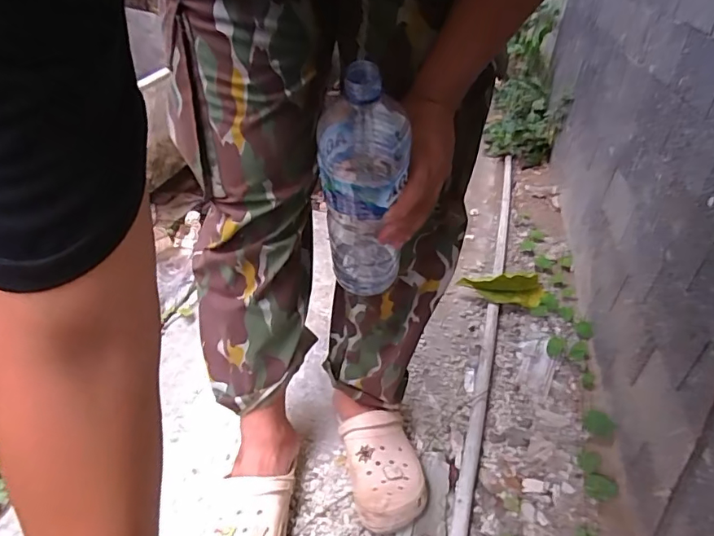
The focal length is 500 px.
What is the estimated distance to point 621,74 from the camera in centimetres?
121.4

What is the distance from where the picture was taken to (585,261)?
3.890 feet

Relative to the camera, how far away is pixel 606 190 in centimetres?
116.1

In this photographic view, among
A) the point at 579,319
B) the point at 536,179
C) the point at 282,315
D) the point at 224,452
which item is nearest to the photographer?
the point at 282,315

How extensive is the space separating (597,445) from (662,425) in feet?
0.643

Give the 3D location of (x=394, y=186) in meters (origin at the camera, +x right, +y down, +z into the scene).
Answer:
(0.034, -0.074, 0.457)

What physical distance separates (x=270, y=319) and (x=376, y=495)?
282 mm

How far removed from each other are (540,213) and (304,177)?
3.573 ft

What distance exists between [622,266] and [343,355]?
0.581m

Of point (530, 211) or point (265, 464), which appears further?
point (530, 211)

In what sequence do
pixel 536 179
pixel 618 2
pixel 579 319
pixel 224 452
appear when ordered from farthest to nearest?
1. pixel 536 179
2. pixel 618 2
3. pixel 579 319
4. pixel 224 452

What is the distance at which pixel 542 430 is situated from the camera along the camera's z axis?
0.862 meters

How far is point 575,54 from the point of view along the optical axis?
5.568ft

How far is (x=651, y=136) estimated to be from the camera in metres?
0.953

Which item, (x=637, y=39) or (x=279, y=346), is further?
(x=637, y=39)

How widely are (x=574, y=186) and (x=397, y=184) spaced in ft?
3.729

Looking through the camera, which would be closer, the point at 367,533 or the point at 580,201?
the point at 367,533

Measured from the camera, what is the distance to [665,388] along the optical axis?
2.359ft

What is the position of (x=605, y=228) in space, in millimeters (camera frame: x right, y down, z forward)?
(561, -89, 1124)

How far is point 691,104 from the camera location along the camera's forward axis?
0.820 meters

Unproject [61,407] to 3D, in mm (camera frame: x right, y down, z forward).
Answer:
(-158, 74, 265)

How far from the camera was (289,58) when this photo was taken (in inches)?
20.96

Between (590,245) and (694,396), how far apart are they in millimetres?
603
